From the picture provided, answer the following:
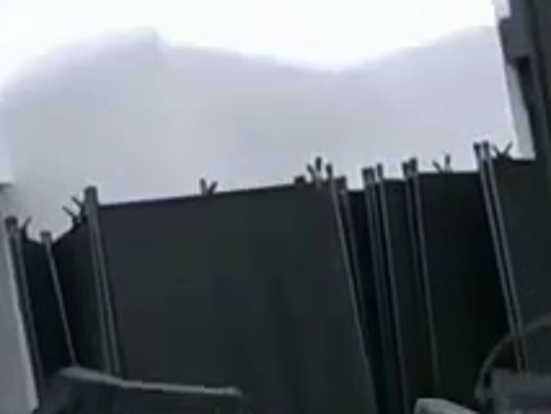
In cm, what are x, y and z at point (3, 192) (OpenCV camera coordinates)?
(-122.9, -6.9, 366.9)

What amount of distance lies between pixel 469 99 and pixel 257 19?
93.7 cm

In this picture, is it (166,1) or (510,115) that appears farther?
(510,115)

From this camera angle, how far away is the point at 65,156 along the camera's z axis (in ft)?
11.297

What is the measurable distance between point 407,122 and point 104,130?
123.8 cm

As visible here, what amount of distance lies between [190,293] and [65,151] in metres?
1.216

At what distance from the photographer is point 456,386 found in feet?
9.649

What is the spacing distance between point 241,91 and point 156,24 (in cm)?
42.0

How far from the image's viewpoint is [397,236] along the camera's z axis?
2.982m

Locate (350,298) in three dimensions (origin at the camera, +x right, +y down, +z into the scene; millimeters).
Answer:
(235, 305, 2808)

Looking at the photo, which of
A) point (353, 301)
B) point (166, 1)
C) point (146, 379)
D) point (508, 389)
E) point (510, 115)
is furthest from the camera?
point (510, 115)

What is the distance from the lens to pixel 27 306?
2.819 meters

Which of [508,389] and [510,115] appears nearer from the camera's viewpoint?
[508,389]

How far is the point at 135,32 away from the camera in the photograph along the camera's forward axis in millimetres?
3247

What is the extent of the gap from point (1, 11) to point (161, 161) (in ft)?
3.982

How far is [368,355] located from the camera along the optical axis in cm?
287.6

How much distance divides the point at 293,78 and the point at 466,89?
727 mm

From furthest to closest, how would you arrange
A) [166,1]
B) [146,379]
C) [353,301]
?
1. [166,1]
2. [353,301]
3. [146,379]

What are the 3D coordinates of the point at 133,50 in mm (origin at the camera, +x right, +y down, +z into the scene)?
(-557, -602, 3250)

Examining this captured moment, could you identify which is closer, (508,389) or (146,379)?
(508,389)

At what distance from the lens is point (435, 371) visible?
2929 mm

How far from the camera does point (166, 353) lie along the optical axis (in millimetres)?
2447

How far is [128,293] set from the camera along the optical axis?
95.86 inches
